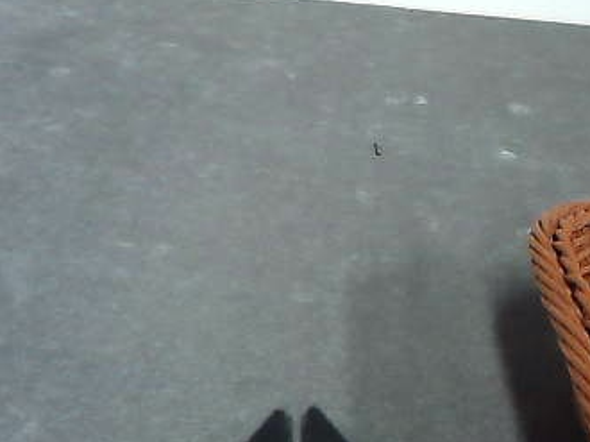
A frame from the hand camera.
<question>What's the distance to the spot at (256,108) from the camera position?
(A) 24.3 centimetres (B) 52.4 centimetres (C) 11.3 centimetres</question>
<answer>(B)</answer>
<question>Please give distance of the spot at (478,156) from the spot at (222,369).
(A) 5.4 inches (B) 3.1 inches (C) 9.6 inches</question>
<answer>(C)</answer>
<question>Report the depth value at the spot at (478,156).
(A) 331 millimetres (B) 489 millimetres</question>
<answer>(B)</answer>
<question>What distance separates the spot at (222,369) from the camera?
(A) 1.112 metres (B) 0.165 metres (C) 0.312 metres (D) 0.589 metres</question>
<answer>(C)</answer>
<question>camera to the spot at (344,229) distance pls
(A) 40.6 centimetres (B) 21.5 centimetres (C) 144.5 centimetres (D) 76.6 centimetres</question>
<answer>(A)</answer>
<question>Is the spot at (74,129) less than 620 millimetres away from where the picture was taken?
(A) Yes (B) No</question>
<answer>(A)</answer>
